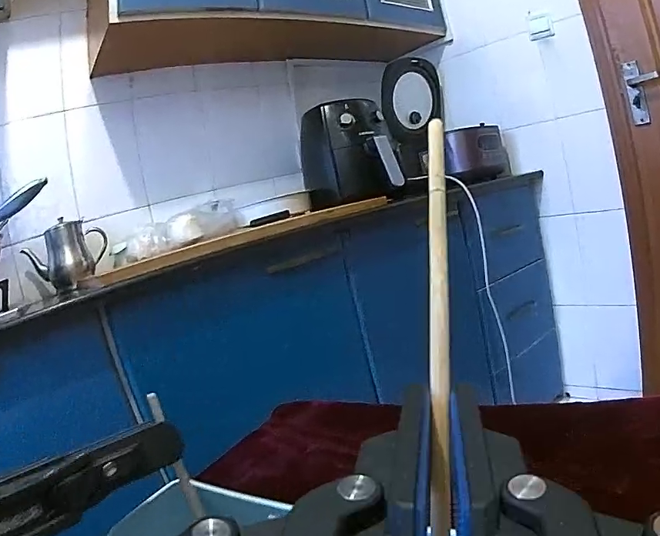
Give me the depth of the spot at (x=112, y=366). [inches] 26.0 in
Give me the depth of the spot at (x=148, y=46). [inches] 40.6 in
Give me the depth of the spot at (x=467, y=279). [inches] 45.0 in
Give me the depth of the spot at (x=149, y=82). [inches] 46.6 in
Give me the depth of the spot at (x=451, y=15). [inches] 56.0 in
